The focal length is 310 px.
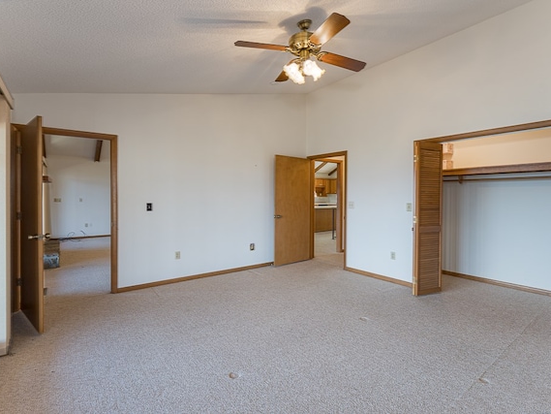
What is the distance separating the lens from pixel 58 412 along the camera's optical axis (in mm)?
1760

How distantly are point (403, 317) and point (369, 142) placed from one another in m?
2.55

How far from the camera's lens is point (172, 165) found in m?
4.29

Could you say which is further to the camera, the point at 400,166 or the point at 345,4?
the point at 400,166

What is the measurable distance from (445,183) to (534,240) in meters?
1.36

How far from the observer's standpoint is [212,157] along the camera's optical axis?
4630mm

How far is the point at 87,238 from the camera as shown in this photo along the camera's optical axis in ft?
29.7

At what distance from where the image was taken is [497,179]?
417 cm

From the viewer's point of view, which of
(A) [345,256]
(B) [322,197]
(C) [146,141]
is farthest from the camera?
(B) [322,197]

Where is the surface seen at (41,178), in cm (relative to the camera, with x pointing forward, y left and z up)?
(266, 200, 24)

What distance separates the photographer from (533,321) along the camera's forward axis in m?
2.93

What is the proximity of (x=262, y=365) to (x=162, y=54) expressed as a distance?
289cm

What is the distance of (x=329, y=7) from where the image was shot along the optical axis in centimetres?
261

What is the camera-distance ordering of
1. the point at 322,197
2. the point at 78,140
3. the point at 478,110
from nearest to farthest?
1. the point at 478,110
2. the point at 78,140
3. the point at 322,197

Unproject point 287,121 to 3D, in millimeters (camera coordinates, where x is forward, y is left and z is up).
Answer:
(5383, -208, 1499)

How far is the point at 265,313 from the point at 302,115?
3709mm

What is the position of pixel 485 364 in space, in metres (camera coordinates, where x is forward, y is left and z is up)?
(2.20, -1.53, -1.14)

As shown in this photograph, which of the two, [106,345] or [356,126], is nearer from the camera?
[106,345]

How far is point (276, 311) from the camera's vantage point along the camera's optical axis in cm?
323

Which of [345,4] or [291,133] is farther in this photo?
[291,133]

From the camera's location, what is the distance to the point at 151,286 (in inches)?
163

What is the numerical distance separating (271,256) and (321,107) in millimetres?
2735

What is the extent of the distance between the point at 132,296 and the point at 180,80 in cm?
269
